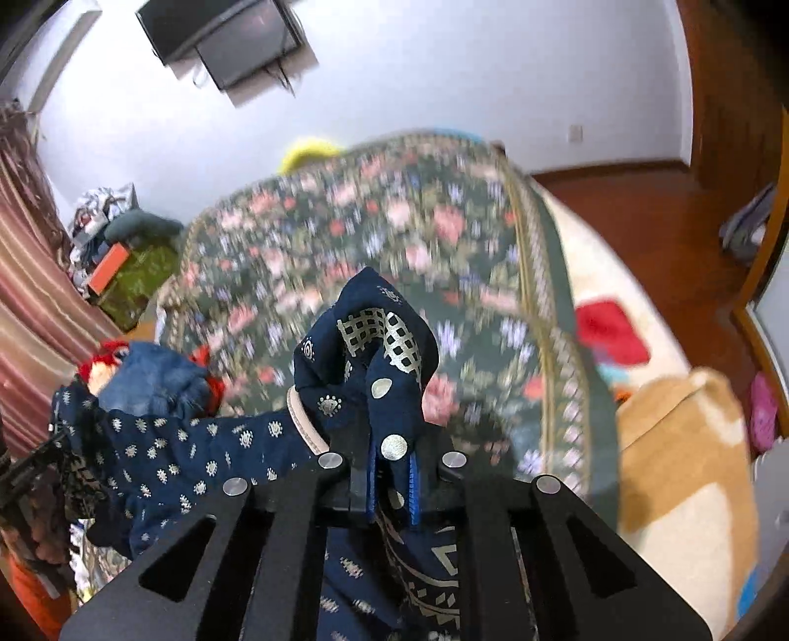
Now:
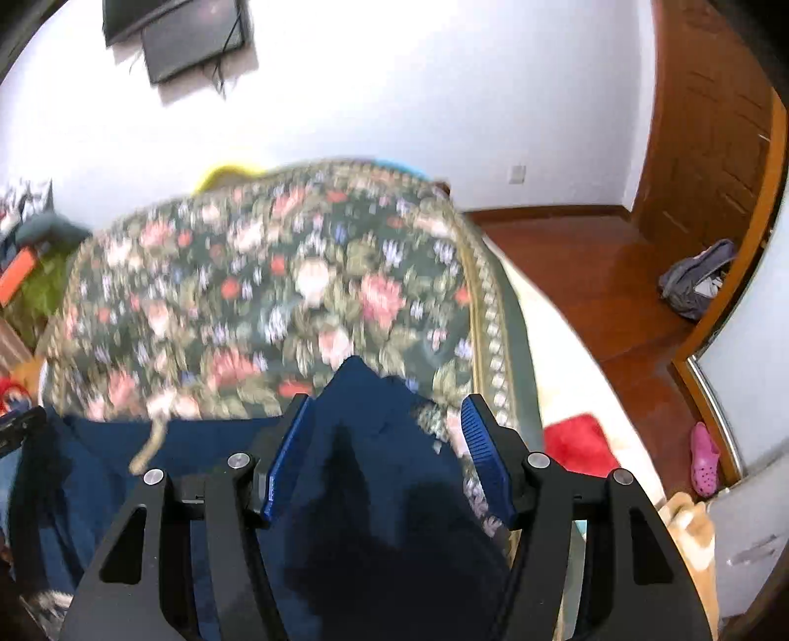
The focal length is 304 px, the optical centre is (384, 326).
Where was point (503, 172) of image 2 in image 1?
[562, 133]
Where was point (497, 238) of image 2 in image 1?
[563, 196]
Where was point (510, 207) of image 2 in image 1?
[573, 167]
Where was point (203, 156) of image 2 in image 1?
[282, 145]
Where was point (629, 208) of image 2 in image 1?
[687, 161]
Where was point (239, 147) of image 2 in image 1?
[314, 133]
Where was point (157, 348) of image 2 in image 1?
[274, 284]
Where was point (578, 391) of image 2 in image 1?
[607, 284]
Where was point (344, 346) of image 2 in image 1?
[424, 256]
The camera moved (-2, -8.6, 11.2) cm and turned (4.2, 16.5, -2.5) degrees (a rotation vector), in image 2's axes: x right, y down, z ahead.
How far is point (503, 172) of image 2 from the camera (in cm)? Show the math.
In image 1: (562, 133)
Lens distortion: too large to triangulate
Estimated depth ≈ 122.4 cm
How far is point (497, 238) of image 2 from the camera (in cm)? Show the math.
In image 1: (563, 196)
Lens distortion: too large to triangulate
Estimated depth ≈ 129.5 cm
